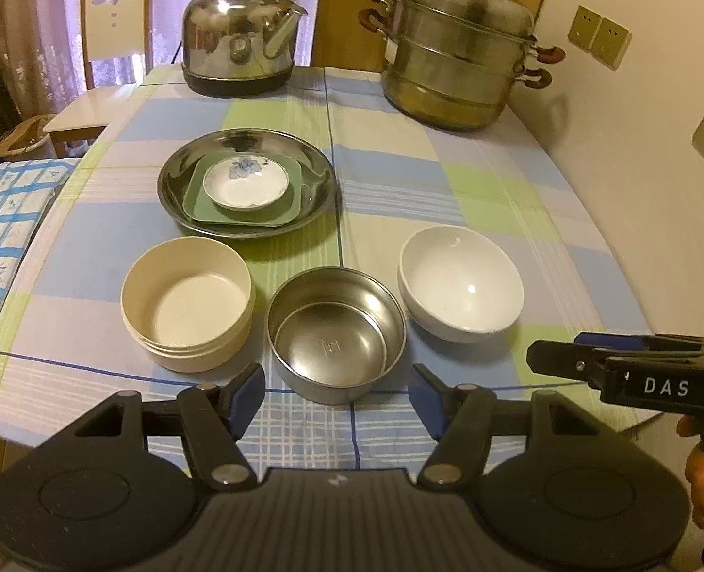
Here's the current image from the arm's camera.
Give me the difference in range between the plates at 250,188 and point 190,273, the first being farther. Roughly is fine. Answer in a sentence. -> The plates at 250,188 are 9 cm farther back.
Which of point 518,395 or point 451,158 is the shorter distance from the camera? Tell me briefly. -> Point 518,395, it seems.
Between point 307,431 and point 107,114, which is further from where the shot was taken? Answer in a sentence. -> Point 107,114 is further.
Estimate how far from the lens point 625,107 is. Roughly is fine. Tell me briefly. -> Depth: 43 cm.
At what distance from the camera does point 472,351 appear? Roughly is fine. Tell me briefly. -> 34 cm from the camera.
Distance, the plates at 250,188 to point 307,431? Roughly is fine. Answer in a sentence. -> They're about 29 cm apart.
